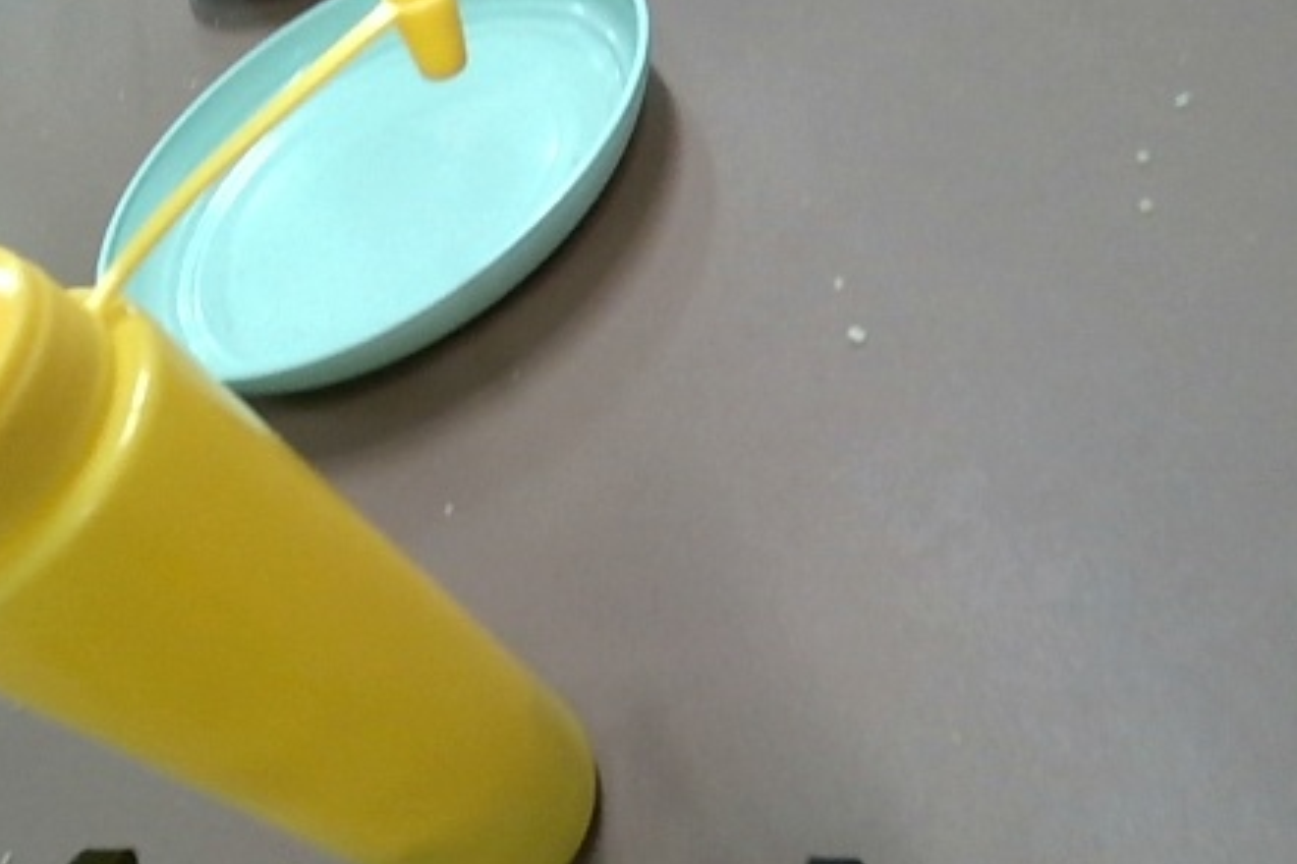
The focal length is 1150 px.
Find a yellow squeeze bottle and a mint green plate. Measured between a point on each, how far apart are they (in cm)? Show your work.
Yellow squeeze bottle: at (25, 485), depth ≈ 11.3 cm
Mint green plate: at (405, 199), depth ≈ 36.8 cm
Offset across the image ≈ 8.8 cm
Depth offset = 36.8 − 11.3 = 25.5 cm
Distance = √(offset across the image² + depth offset²) = √(8.8² + 25.5²) = 27.0 cm
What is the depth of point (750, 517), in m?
0.248
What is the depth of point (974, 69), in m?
0.301
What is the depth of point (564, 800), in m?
0.207
